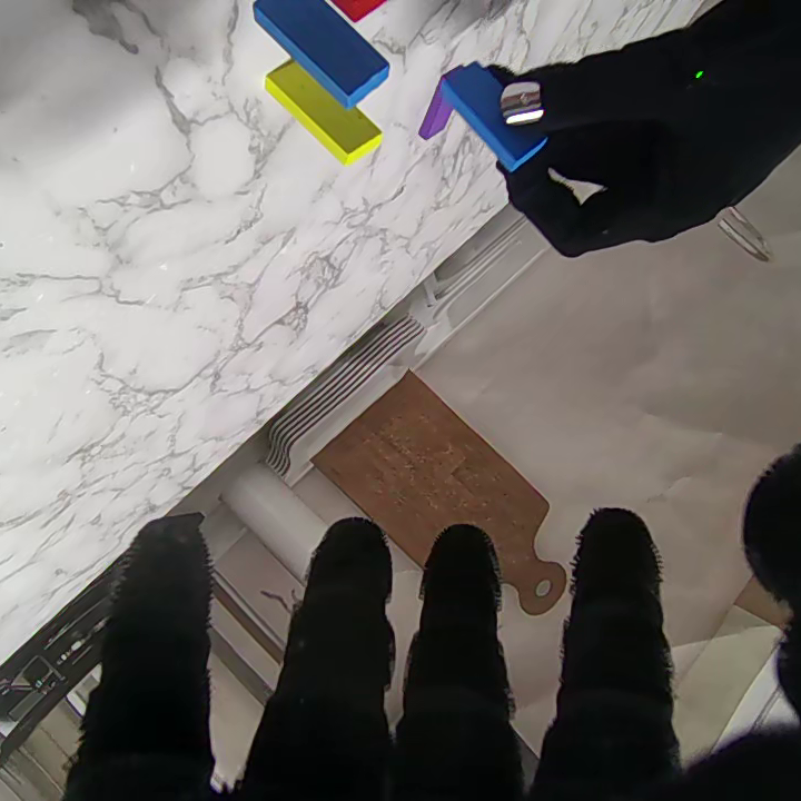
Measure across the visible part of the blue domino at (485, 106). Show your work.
True size ≈ 4.3 cm
Edge pixels: (455, 70), (529, 158)
Size in the image = √((529 - 455)² + (158 - 70)²) = 115 px
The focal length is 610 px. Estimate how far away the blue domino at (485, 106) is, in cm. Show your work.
Depth = focal length × true size / size in the image = 610 × 4.3 / 115 = 22.8 cm
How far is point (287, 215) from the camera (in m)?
0.321
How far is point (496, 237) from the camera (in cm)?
77.6
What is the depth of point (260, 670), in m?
0.643
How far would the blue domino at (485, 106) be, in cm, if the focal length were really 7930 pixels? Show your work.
Depth = focal length × true size / size in the image = 7930 × 4.3 / 115 = 296.5 cm
